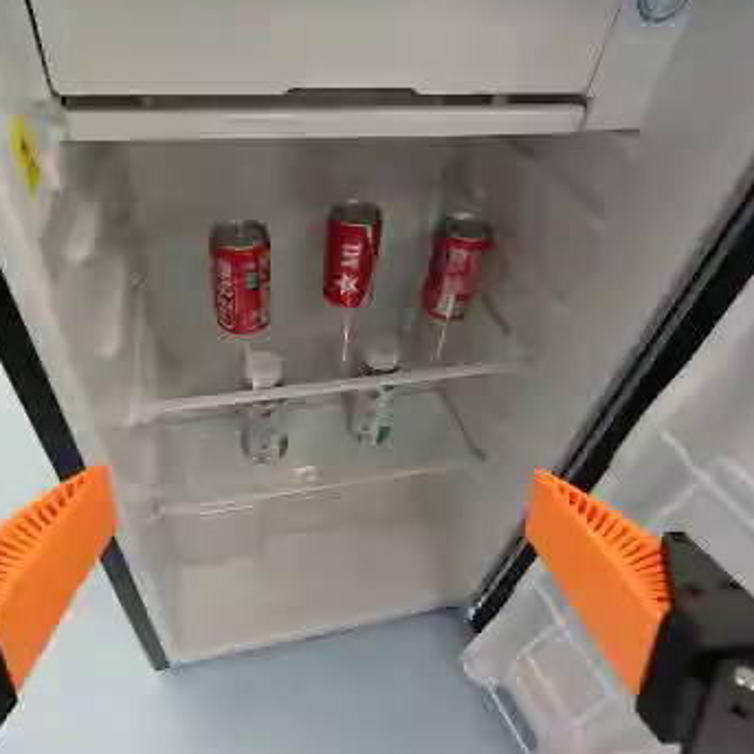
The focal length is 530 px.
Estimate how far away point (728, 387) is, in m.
0.31
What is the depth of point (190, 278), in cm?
67.9
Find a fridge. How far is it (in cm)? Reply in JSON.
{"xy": [693, 51], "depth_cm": 32.7}
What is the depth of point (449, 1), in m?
0.29
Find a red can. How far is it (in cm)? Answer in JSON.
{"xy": [240, 245], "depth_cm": 47.5}
